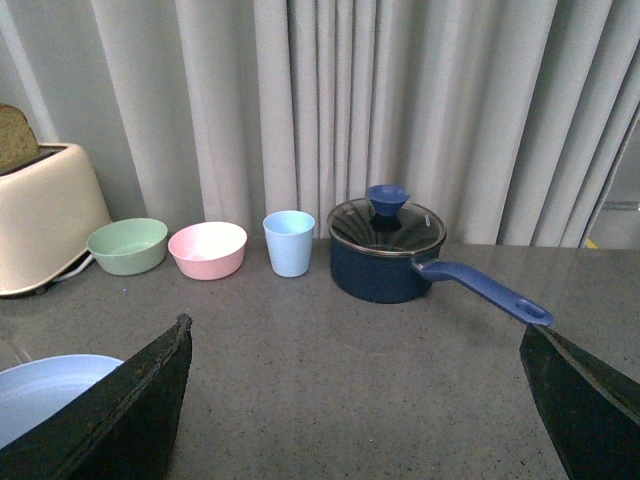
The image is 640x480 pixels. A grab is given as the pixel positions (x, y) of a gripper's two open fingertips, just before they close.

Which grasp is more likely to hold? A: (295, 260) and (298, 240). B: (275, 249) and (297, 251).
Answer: A

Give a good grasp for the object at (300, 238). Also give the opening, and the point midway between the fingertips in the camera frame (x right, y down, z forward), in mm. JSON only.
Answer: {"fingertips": [[259, 247], [315, 253]], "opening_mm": 84, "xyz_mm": [-49, 8, 578]}

